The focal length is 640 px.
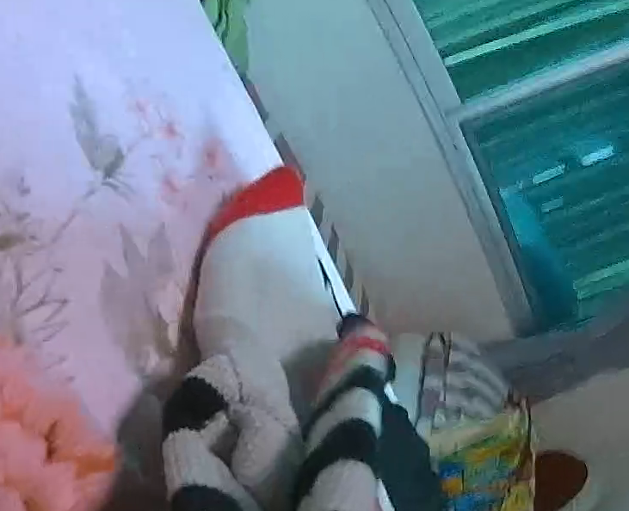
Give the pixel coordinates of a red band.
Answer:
(270, 193)

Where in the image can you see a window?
(589, 39)

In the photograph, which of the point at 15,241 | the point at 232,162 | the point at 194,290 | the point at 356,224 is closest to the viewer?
the point at 15,241

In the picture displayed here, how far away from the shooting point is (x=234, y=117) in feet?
1.057

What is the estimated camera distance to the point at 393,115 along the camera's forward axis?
1.755 meters

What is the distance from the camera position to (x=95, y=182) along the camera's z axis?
0.520 feet

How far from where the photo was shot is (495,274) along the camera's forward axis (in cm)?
190.4

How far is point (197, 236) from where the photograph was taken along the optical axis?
21.6 cm

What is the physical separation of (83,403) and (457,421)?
1.421m

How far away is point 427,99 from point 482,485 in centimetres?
103.9

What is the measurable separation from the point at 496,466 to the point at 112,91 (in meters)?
1.395

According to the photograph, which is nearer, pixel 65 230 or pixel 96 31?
pixel 65 230

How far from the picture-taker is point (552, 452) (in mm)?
1964

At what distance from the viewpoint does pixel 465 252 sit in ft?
6.172

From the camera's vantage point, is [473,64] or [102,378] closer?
[102,378]

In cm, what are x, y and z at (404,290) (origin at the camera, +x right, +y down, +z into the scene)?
(27.1, 10.2, 190.4)

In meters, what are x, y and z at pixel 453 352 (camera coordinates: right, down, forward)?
(0.392, 0.265, 1.745)

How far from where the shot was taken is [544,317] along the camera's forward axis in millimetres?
2003

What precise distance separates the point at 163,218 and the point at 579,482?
6.424 feet
